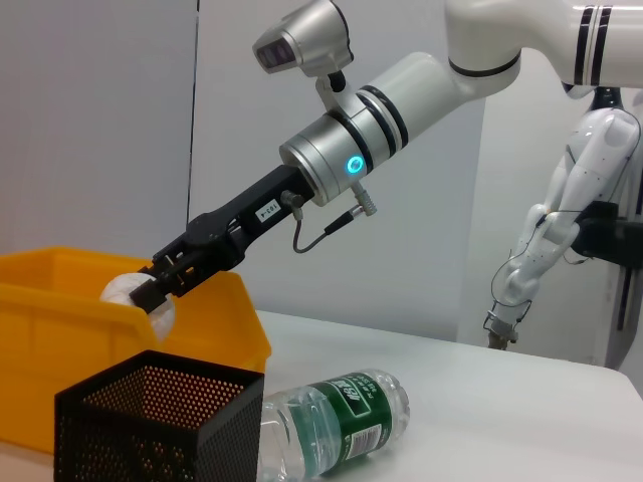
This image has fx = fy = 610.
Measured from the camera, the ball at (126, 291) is 18 inches away.
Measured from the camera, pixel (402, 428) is 18 inches away.
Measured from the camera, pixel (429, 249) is 33 inches away.
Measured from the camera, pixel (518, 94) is 98 inches away.
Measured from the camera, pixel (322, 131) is 20 inches away.
